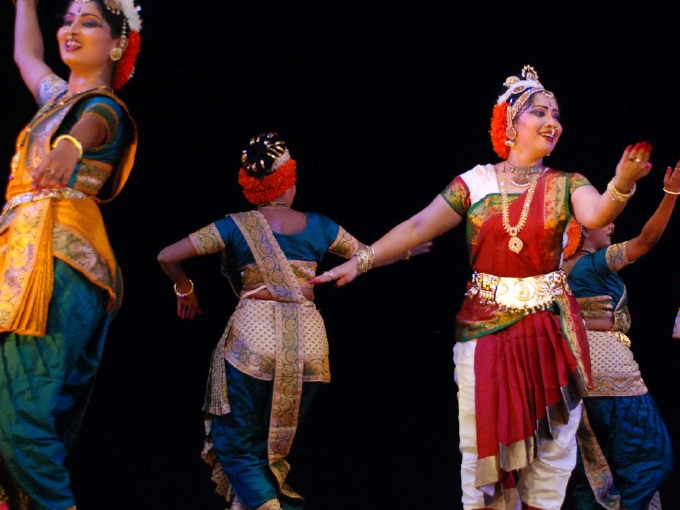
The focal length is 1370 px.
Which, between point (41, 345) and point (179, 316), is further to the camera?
point (179, 316)

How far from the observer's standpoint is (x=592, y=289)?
4779 millimetres

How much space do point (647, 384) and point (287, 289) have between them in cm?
159

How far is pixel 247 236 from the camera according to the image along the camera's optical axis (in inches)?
186

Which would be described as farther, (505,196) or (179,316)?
(179,316)

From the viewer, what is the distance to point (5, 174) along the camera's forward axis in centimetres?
526

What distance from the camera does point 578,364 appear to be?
13.7ft

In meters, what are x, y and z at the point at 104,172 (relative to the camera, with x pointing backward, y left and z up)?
(-4.49, 0.76, 0.27)

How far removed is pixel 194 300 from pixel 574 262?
4.40ft

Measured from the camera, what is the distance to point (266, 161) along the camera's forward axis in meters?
4.81

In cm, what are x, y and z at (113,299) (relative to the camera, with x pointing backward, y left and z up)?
(-445, 72, -14)

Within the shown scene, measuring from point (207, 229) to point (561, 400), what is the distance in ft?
4.53

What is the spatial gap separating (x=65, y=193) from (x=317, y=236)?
2.91ft

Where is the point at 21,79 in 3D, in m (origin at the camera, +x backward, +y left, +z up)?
(-5.27, 1.20, 0.66)

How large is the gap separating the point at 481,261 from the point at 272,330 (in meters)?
0.81

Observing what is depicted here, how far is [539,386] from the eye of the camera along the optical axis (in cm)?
416

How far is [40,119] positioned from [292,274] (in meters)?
0.98

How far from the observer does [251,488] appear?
4.60m

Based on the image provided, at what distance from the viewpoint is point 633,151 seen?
3.83m

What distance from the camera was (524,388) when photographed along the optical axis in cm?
415
